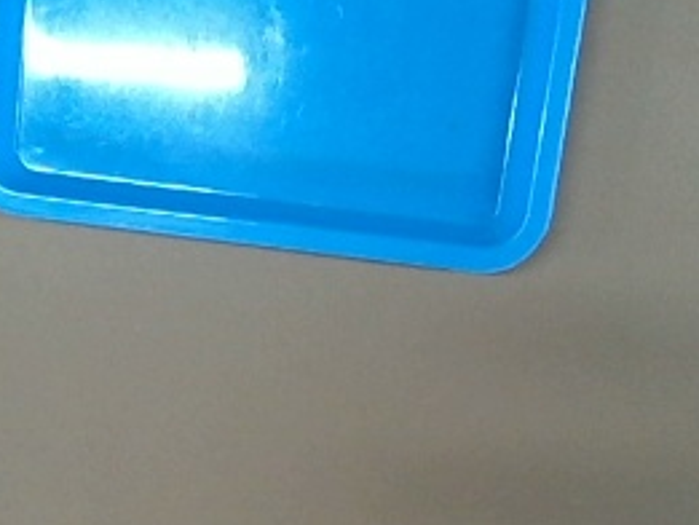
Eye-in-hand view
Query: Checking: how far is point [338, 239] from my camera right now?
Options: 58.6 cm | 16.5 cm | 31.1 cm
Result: 58.6 cm
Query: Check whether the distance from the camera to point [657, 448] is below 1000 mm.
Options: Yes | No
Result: Yes
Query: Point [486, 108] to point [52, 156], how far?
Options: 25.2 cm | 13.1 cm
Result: 25.2 cm
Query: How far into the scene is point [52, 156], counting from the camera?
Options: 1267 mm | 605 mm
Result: 605 mm
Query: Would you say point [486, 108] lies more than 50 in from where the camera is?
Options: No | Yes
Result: No
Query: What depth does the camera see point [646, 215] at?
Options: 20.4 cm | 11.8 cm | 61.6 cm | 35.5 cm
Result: 61.6 cm
